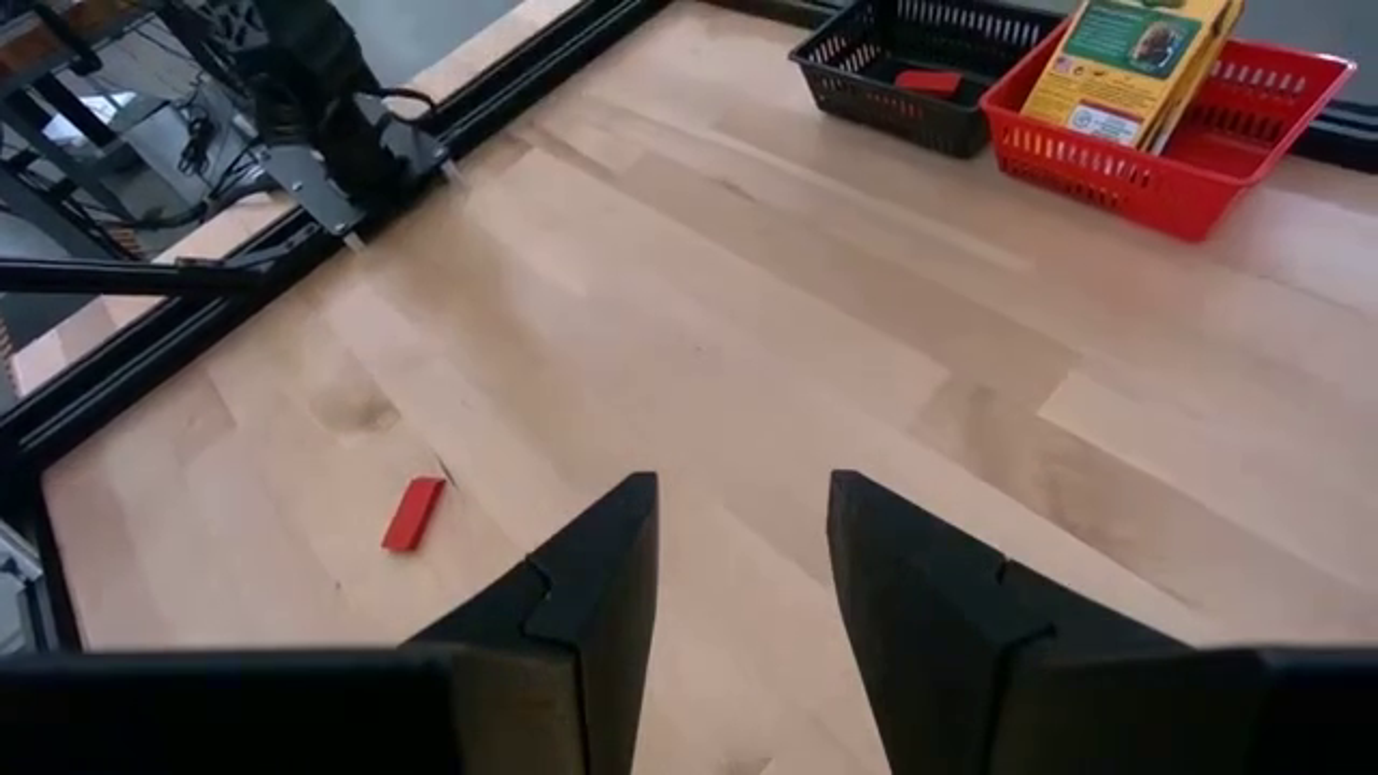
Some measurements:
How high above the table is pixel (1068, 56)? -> about 0.061 m
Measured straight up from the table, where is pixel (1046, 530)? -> about 0.000 m
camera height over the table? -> about 0.340 m
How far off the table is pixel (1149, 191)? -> about 0.028 m
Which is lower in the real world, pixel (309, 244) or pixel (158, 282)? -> pixel (309, 244)
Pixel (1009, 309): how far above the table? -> about 0.000 m
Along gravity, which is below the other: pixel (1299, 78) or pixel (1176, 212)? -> pixel (1176, 212)
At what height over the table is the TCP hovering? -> about 0.242 m
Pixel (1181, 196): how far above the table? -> about 0.034 m
